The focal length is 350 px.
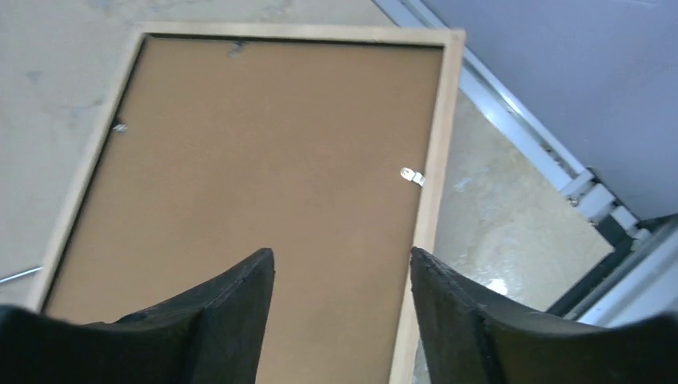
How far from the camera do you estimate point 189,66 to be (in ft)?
1.152

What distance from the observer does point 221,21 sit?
371mm

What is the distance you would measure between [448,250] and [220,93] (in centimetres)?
26.6

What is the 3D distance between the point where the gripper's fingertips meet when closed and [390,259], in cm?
12.5

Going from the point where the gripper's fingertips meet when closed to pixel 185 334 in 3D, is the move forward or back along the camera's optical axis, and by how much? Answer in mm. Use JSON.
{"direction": "back", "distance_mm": 82}

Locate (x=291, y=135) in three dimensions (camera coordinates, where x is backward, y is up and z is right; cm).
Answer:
(-31.2, 5.5, -4.9)

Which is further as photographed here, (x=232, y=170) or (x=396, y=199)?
(x=232, y=170)

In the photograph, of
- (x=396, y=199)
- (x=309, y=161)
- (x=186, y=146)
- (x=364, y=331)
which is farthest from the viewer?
(x=186, y=146)

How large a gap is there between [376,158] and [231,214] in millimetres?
134

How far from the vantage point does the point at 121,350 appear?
0.048 metres

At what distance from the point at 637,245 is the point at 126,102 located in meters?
0.529

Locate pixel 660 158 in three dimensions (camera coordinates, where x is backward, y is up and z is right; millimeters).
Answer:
(-304, 34, 279)

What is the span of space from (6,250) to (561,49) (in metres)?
0.572

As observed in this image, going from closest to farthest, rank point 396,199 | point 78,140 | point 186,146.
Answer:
point 396,199
point 186,146
point 78,140

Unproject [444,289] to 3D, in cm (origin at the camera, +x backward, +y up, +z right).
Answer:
(-9.9, -2.6, 2.8)

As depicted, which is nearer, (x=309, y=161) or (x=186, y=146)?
(x=309, y=161)

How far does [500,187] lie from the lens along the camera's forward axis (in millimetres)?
335

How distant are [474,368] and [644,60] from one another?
0.306 metres

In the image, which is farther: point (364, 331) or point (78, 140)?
point (78, 140)

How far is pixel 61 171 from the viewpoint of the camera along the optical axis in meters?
0.361

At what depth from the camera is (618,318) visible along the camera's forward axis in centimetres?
31.0

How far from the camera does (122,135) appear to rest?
1.120 ft

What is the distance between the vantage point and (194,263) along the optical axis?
294 mm

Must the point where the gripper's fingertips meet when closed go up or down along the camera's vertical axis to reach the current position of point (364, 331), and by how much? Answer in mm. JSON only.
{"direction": "down", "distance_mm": 72}

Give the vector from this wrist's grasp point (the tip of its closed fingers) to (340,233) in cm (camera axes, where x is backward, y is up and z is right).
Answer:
(-13.2, -0.3, -0.2)

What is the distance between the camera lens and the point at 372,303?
25.9 cm

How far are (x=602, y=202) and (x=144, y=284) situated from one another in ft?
1.457
